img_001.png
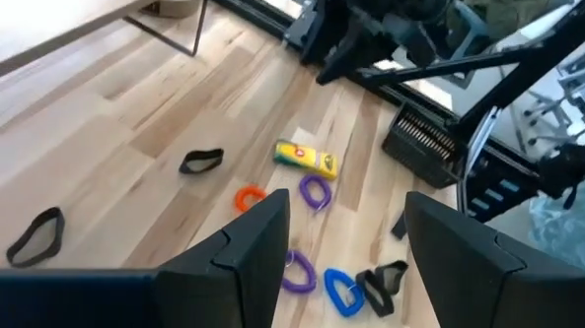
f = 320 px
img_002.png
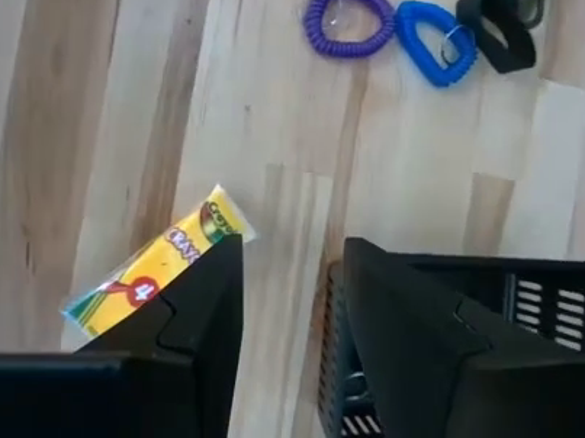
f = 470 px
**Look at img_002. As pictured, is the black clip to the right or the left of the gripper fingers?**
right

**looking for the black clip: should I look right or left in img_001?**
left

